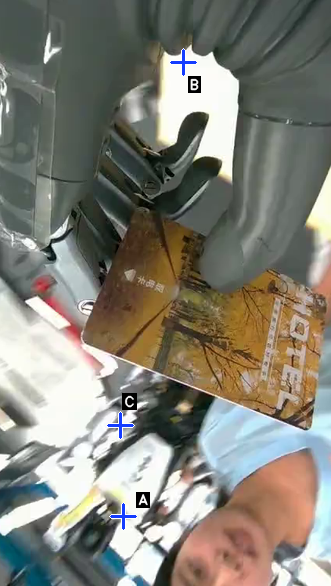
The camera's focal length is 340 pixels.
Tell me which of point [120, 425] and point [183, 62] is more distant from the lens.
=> point [120, 425]
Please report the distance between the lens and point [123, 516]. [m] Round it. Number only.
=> 1.6
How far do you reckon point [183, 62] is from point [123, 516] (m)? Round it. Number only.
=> 1.8
